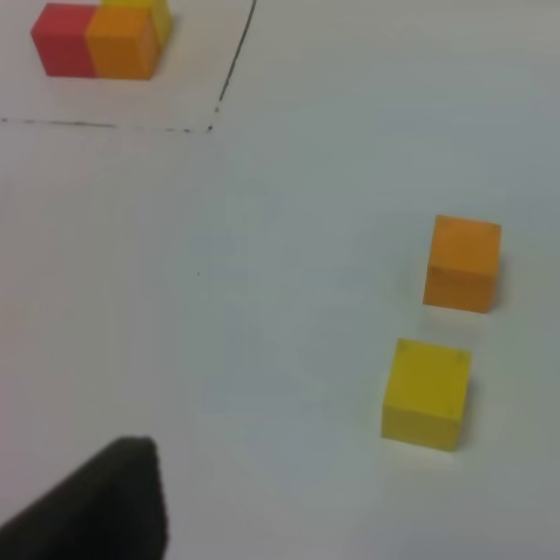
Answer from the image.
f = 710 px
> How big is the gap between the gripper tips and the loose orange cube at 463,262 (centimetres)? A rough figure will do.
The fingertips are 30cm from the loose orange cube at 463,262.
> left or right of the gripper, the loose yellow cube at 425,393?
Right, no doubt.
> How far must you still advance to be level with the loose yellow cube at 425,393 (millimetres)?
213mm forward.
